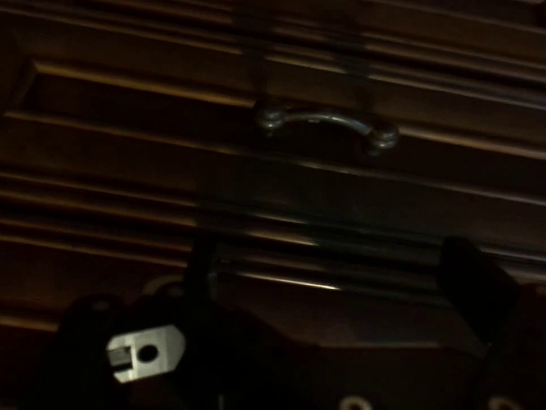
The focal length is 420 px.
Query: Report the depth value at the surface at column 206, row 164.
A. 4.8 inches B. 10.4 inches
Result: B
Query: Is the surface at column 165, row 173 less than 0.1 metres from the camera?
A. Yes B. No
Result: B
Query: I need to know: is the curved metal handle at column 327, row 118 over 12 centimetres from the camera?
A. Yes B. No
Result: A
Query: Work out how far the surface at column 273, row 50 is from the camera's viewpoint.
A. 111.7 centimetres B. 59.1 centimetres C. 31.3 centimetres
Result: C
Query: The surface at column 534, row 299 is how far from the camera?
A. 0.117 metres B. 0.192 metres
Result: A
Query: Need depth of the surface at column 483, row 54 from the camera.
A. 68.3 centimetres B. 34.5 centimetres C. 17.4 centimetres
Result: B
